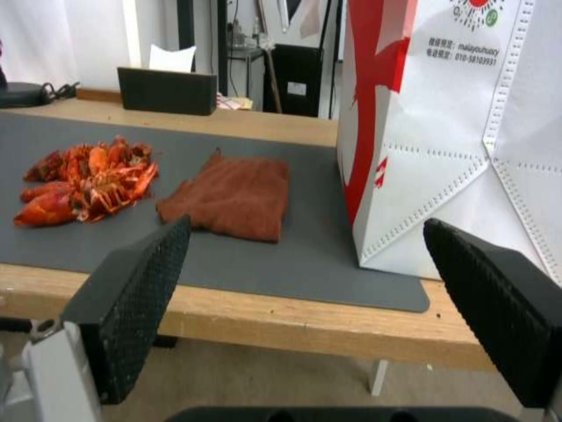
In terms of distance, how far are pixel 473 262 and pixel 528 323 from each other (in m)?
0.022

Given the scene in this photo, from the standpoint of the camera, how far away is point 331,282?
26.7cm

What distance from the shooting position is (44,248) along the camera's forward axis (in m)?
0.279

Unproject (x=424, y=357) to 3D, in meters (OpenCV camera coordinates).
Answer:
(0.117, 0.087, 0.230)

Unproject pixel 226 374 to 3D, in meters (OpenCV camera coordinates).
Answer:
(-0.222, 0.494, 1.172)

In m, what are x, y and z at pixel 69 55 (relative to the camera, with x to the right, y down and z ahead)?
(-0.604, -0.340, 0.817)

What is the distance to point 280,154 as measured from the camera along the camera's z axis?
0.559 m

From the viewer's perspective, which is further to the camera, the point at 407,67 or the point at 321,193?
the point at 321,193

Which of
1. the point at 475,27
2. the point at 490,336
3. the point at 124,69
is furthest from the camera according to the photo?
the point at 124,69

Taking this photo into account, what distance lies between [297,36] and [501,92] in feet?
8.855

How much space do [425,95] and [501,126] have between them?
7.1cm

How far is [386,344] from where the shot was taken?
228 mm

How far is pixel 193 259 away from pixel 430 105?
0.238 m

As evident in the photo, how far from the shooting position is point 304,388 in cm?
110.7

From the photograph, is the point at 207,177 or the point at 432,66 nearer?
the point at 432,66

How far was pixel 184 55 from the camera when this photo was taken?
0.791m

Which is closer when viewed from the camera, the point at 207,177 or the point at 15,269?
the point at 15,269

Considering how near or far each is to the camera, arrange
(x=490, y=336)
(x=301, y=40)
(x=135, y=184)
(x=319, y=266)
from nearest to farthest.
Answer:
(x=490, y=336), (x=319, y=266), (x=135, y=184), (x=301, y=40)

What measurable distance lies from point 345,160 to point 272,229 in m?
0.122

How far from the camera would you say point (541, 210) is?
0.846 feet

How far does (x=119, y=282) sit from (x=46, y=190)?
351mm

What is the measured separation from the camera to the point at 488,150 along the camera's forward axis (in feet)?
0.811

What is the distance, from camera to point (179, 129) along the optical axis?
645 millimetres
